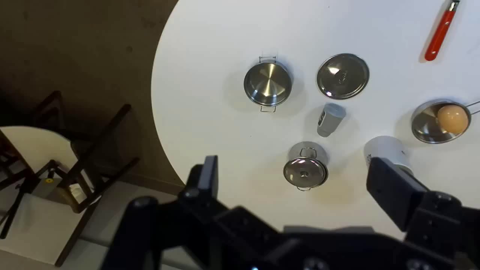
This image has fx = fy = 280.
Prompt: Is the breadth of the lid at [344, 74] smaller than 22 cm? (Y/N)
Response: Y

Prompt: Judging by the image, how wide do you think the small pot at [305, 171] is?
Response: 9.5 cm

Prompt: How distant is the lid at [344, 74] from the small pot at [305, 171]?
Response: 22.8 cm

